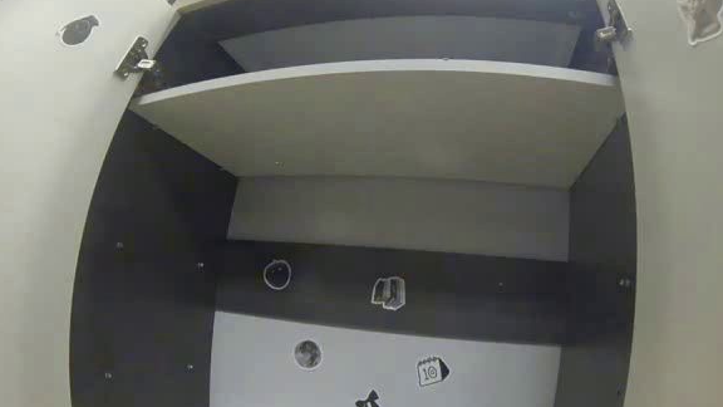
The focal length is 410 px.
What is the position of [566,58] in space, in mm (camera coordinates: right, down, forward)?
(243, -225, 434)

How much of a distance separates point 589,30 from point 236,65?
47.5 cm

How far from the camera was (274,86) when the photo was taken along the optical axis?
35.9cm

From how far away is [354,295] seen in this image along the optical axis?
0.512 m

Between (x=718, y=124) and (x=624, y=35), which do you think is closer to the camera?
(x=718, y=124)

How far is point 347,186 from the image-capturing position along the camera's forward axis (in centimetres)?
57.3

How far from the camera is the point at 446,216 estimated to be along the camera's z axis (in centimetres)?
51.9

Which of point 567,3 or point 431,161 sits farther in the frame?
point 431,161

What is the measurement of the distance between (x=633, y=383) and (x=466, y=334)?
28.8 cm

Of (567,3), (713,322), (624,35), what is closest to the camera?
(713,322)

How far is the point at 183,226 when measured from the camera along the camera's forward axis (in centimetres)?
50.1

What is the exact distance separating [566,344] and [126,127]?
584 millimetres

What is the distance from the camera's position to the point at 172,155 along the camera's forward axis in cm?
47.4

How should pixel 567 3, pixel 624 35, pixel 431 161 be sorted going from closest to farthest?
1. pixel 624 35
2. pixel 567 3
3. pixel 431 161

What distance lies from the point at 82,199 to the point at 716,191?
0.483 meters

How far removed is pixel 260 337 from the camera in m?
0.526

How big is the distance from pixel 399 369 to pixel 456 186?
0.284 metres

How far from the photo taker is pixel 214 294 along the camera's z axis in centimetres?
55.9

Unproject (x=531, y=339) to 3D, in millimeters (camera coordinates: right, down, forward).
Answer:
(208, 184, 433)

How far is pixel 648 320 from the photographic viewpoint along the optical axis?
0.597 feet

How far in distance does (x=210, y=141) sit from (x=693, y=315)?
20.32 inches

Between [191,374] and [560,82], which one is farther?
[191,374]

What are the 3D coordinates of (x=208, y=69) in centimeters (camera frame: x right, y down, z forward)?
(-21.4, -22.2, 50.8)
